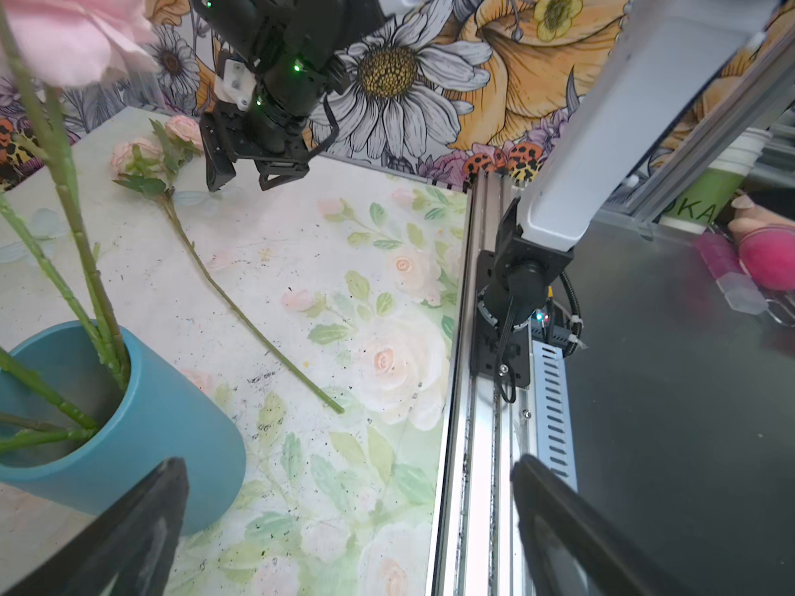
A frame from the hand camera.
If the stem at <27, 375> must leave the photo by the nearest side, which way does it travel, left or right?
Left
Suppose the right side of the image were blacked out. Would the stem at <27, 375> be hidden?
No
